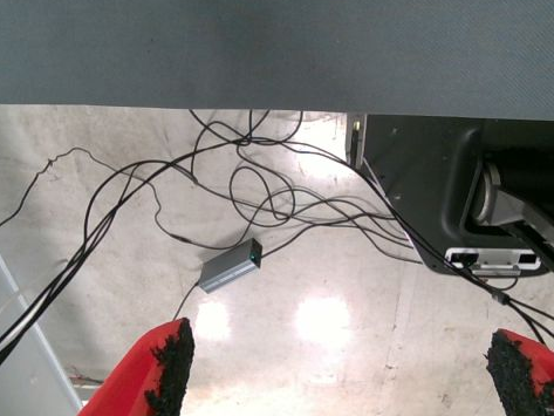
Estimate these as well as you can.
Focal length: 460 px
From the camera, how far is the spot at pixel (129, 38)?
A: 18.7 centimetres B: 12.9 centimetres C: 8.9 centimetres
A
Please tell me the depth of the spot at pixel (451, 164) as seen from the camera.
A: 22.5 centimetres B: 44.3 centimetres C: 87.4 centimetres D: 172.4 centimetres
C
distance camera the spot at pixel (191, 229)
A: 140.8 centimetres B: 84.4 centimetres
A
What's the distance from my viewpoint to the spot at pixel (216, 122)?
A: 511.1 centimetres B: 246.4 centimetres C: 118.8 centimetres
C
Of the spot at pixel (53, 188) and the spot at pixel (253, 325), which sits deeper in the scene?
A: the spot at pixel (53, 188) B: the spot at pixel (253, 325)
B
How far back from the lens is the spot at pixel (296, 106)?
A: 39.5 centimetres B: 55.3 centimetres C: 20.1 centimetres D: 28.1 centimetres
C
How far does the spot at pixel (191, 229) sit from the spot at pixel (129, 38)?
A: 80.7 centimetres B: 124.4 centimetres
B
